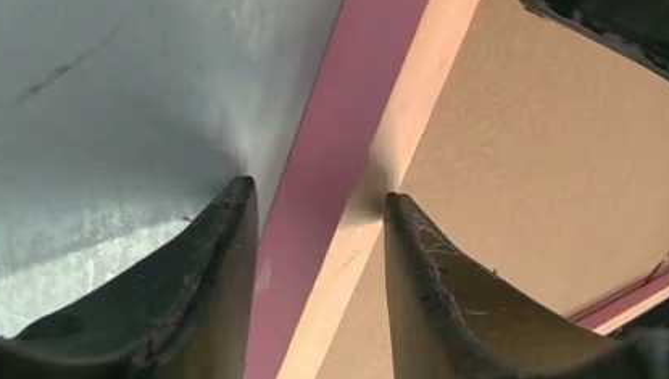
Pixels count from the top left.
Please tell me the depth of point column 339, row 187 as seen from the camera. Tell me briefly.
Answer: About 147 millimeters.
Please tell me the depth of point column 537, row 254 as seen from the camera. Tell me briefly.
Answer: About 278 millimeters.
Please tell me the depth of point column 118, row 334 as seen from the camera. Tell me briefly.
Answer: About 76 millimeters.
